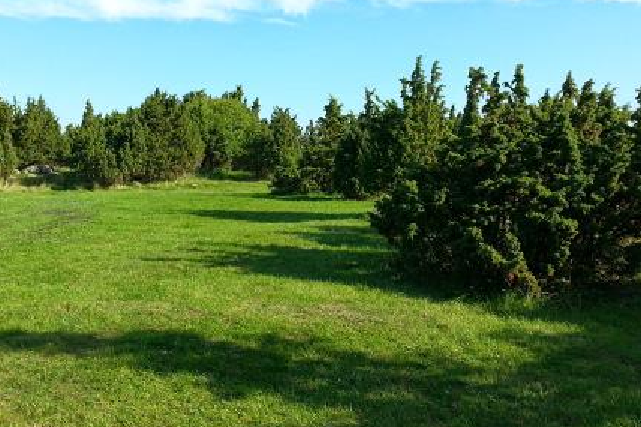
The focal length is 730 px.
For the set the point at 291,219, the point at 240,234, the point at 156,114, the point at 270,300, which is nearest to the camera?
the point at 270,300

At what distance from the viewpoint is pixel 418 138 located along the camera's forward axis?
2559cm

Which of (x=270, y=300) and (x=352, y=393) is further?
(x=270, y=300)

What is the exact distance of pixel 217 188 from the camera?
5710 centimetres

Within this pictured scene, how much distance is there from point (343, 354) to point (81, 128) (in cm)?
5657

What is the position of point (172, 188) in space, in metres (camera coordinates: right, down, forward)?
(-11.51, -2.00, 57.16)

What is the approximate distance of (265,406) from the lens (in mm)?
6542

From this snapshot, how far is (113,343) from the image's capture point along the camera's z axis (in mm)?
8529

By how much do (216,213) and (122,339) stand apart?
64.4 feet

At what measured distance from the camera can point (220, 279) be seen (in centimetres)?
1270

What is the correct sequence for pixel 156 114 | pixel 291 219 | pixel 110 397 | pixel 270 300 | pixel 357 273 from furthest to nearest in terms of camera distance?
pixel 156 114, pixel 291 219, pixel 357 273, pixel 270 300, pixel 110 397

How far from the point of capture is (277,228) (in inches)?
849

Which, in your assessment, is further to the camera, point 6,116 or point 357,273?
point 6,116

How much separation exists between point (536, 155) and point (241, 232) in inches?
403

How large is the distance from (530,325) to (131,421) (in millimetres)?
5609

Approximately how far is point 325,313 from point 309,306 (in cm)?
52

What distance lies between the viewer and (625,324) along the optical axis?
981 centimetres

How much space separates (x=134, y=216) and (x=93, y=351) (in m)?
18.9

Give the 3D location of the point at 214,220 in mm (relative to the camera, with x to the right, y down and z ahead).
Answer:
(-3545, 248, 24615)

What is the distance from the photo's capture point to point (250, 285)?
12.2 metres

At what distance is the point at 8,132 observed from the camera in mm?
57303

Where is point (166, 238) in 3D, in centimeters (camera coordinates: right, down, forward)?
(-399, 66, 1907)

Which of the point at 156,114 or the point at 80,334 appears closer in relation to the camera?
the point at 80,334
